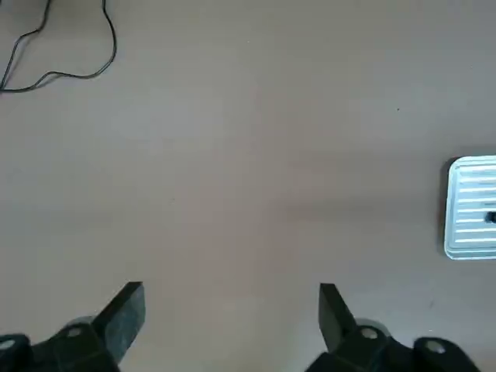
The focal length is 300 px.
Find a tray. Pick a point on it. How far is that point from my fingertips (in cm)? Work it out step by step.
Where the fingertips would meet: pixel (233, 287), depth ≈ 15.6 cm
Tray: pixel (470, 207), depth ≈ 56.6 cm
Ahead = object depth − fingertip depth = 56.6 − 15.6 = 41.0 cm
Right of the fingertips ≈ 42.7 cm
Down from the fingertips ≈ -1.8 cm
Straight-line distance = √(ahead² + right² + down²) = √(41.0² + 42.7² + (-1.8)²) = 59.2 cm
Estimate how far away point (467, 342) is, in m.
0.616
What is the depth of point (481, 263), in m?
0.586
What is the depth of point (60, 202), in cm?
59.4
